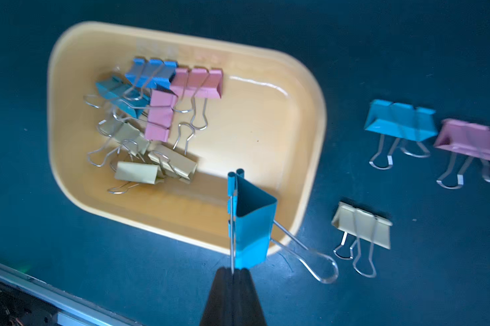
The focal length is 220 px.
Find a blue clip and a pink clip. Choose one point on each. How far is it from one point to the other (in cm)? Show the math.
Blue clip: at (155, 69), depth: about 24.0 cm
Pink clip: at (202, 80), depth: about 23.5 cm
Gap in the image plane: about 5.2 cm
Depth gap = 24.0 - 23.5 = 0.5 cm
Distance = sqrt(gap in the image plane^2 + depth gap^2) = sqrt(5.2^2 + 0.5^2) = 5.2 cm
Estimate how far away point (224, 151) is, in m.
0.258
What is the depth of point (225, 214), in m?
0.249
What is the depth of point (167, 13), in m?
0.248
